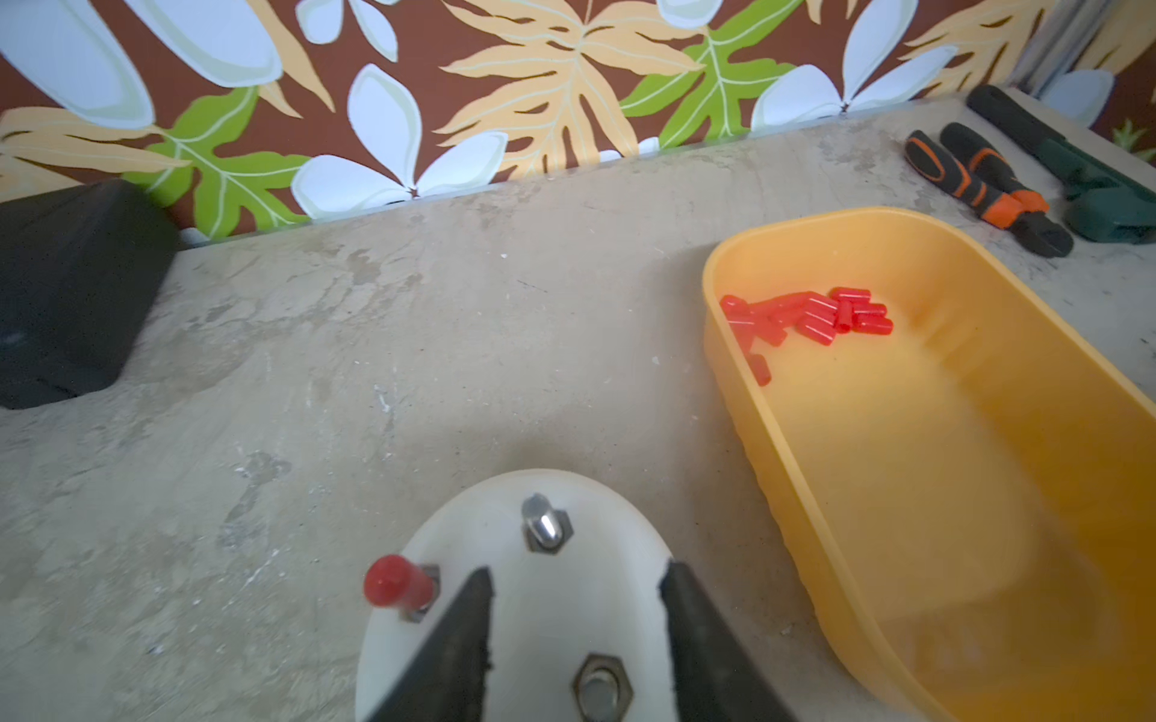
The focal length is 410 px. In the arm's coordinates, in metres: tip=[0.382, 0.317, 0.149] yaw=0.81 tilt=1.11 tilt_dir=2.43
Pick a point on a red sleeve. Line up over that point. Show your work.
Red sleeve: pixel (395, 585)
Where the gripper would land: (604, 640)
Error right in the picture ≈ -0.045 m
Error up in the picture ≈ 0.002 m
Picture right, in the arm's axes = (cos(yaw), sin(yaw)) = (cos(0.81), sin(0.81)) = (0.689, 0.724)
Picture up, in the arm's axes = (-sin(yaw), cos(yaw)) = (-0.724, 0.689)
Move = error right * picture right + error up * picture up = -0.045 * (0.689, 0.724) + 0.002 * (-0.724, 0.689) = (-0.032, -0.031) m
Target = tip + move = (0.382, 0.317) + (-0.032, -0.031) = (0.350, 0.286) m
Distance to move = sqrt((-0.032)^2 + (-0.031)^2) = 0.045 m
Lined up already (within 0.02 m)? 0.045 >= 0.02, so no
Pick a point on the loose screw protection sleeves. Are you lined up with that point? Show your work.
Loose screw protection sleeves: pixel (813, 314)
Where the gripper would land: (604, 640)
Error right in the picture ≈ 0.153 m
Error up in the picture ≈ 0.177 m
Picture right, in the arm's axes = (cos(yaw), sin(yaw)) = (cos(0.81), sin(0.81)) = (0.689, 0.724)
Picture up, in the arm's axes = (-sin(yaw), cos(yaw)) = (-0.724, 0.689)
Move = error right * picture right + error up * picture up = 0.153 * (0.689, 0.724) + 0.177 * (-0.724, 0.689) = (-0.023, 0.233) m
Target = tip + move = (0.382, 0.317) + (-0.023, 0.233) = (0.359, 0.550) m
Distance to move = sqrt((-0.023)^2 + 0.233^2) = 0.234 m
Lined up (within 0.02 m)? 0.234 >= 0.02, so no
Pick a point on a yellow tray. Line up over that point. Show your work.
Yellow tray: pixel (939, 500)
Where the gripper would land: (604, 640)
Error right in the picture ≈ 0.185 m
Error up in the picture ≈ 0.060 m
Picture right, in the arm's axes = (cos(yaw), sin(yaw)) = (cos(0.81), sin(0.81)) = (0.689, 0.724)
Picture up, in the arm's axes = (-sin(yaw), cos(yaw)) = (-0.724, 0.689)
Move = error right * picture right + error up * picture up = 0.185 * (0.689, 0.724) + 0.060 * (-0.724, 0.689) = (0.084, 0.175) m
Target = tip + move = (0.382, 0.317) + (0.084, 0.175) = (0.466, 0.492) m
Distance to move = sqrt(0.084^2 + 0.175^2) = 0.194 m
Lined up already (within 0.02 m)? 0.194 >= 0.02, so no
